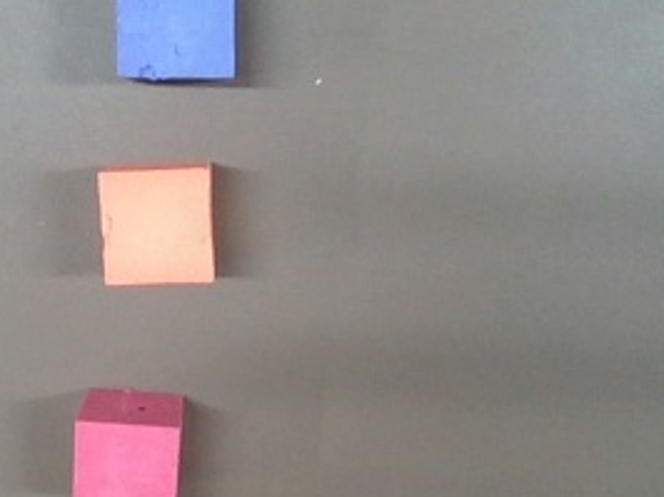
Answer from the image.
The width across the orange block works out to 5.8 centimeters.
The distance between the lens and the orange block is 52.2 centimeters.
